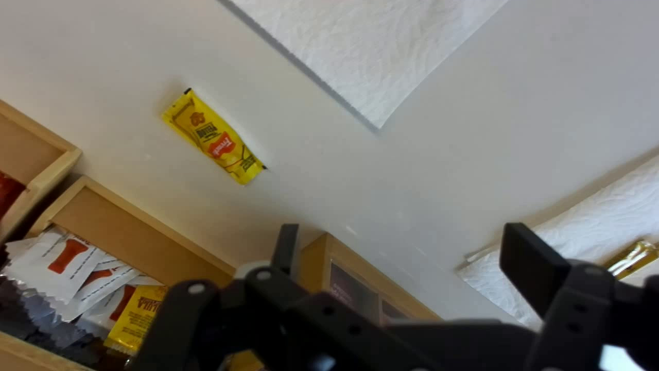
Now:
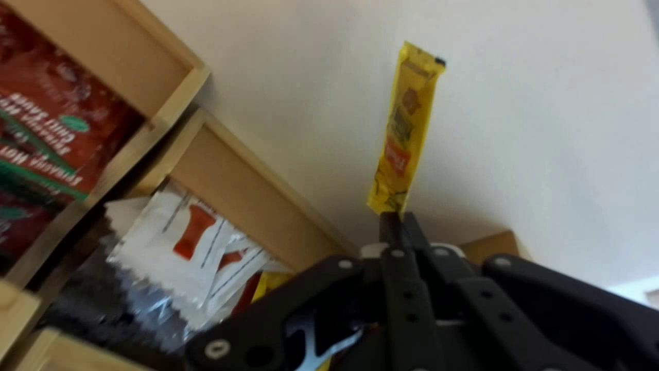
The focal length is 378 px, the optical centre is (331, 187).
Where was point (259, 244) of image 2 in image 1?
[128, 264]
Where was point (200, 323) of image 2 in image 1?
[70, 317]
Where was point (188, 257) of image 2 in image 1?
[60, 272]
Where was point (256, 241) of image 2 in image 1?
[125, 262]
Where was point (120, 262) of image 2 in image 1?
[7, 276]
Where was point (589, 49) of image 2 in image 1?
[294, 105]
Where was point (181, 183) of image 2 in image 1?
[60, 225]
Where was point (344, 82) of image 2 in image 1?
[164, 146]
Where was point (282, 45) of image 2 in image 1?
[118, 129]
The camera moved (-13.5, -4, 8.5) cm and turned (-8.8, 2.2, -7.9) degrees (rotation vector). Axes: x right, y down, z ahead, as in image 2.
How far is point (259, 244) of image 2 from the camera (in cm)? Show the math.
Match in image 1: (128, 264)
Lens distortion: small
Without the rotation = (128, 264) rotated by (8.8, -2.2, 7.9) degrees = (107, 176)
Parallax in x = 107 − 259 = -152 px
Pixels from centre = 107 − 331 = -224 px
Depth = (focal length × move right − pixels from centre × move ahead) / parallax = (378 × (-13.5) − (-224) × 8.5) / (-152) = (-5103 − (-1904)) / (-152) = -3199 / (-152) = 21.0 cm
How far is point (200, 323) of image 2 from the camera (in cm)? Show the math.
Match in image 1: (70, 317)
Lens distortion: small
Without the rotation = (70, 317) rotated by (8.8, -2.2, 7.9) degrees = (46, 220)
Parallax in x = 46 − 200 = -154 px
Pixels from centre = 46 − 331 = -285 px
Depth = (focal length × move right − pixels from centre × move ahead) / parallax = (378 × (-13.5) − (-285) × 8.5) / (-154) = (-5103 − (-2422.5)) / (-154) = -2680.5 / (-154) = 17.4 cm
